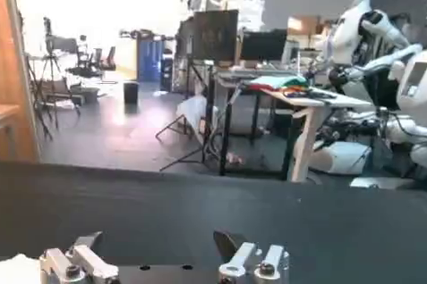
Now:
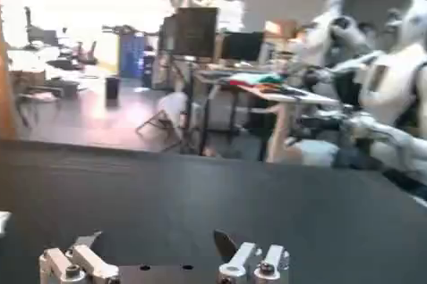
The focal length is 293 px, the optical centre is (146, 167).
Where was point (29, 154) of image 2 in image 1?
[48, 181]
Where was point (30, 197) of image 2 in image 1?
[48, 234]
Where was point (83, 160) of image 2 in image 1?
[102, 186]
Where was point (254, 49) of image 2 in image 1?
[276, 49]
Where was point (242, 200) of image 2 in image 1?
[275, 233]
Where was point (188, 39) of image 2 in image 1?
[206, 43]
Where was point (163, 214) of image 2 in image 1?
[189, 253]
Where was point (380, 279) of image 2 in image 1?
out of view
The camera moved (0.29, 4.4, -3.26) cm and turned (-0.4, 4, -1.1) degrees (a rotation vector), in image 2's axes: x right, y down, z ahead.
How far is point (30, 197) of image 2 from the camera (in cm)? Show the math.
Match in image 1: (48, 234)
Lens distortion: small
Without the rotation = (48, 234) rotated by (0.4, -4, 1.1) degrees = (24, 231)
Parallax in y = 231 - 197 = 34 px
Pixels from centre = 231 - 167 = 64 px
Depth = (focal length * move down - pixels from centre * move ahead) / parallax = (293 * 4.4 - 64 * (-3.26)) / 34 = (1289.2 - (-208.64)) / 34 = 1497.84 / 34 = 44.1 cm
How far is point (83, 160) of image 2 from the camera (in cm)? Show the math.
Match in image 1: (102, 186)
Lens distortion: small
Without the rotation = (102, 186) rotated by (0.4, -4, 1.1) degrees = (81, 183)
Parallax in y = 183 - 160 = 23 px
Pixels from centre = 183 - 167 = 16 px
Depth = (focal length * move down - pixels from centre * move ahead) / parallax = (293 * 4.4 - 16 * (-3.26)) / 23 = (1289.2 - (-52.16)) / 23 = 1341.36 / 23 = 58.3 cm
